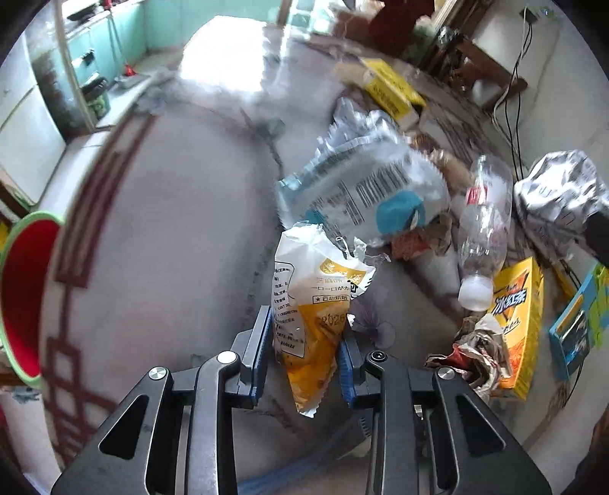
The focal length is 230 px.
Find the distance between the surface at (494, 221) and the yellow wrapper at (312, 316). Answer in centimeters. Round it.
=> 19 centimeters
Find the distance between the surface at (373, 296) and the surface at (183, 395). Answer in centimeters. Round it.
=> 13 centimeters
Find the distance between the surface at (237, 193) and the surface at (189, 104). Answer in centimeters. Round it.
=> 13 centimeters
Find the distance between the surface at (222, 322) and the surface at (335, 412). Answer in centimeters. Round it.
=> 9 centimeters
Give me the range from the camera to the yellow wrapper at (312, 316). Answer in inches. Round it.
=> 4 inches
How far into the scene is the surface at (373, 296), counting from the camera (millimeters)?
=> 156 millimeters
